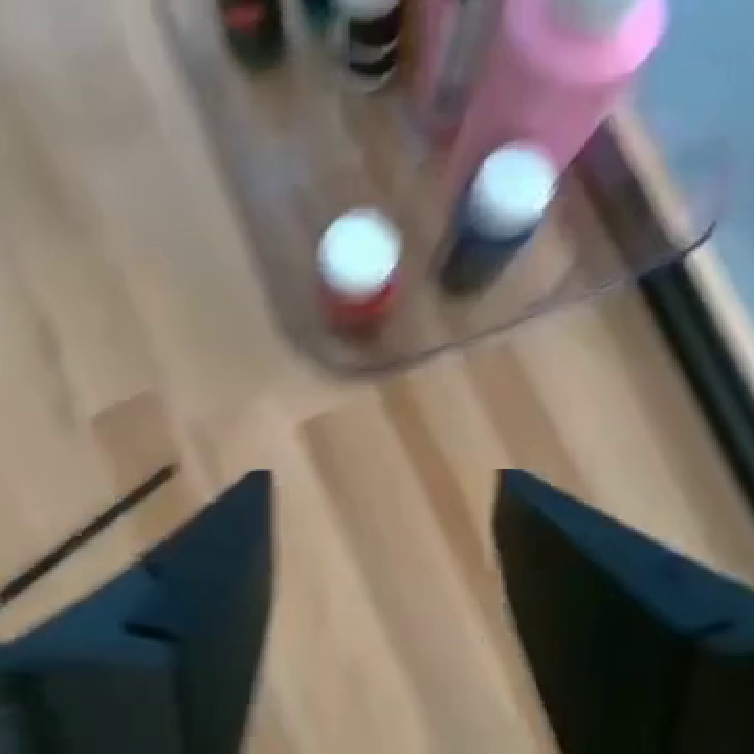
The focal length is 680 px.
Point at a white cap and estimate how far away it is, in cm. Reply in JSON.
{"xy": [361, 241], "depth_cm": 23.7}
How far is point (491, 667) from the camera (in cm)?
31.5
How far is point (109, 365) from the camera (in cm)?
33.5
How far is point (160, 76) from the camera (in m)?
0.355
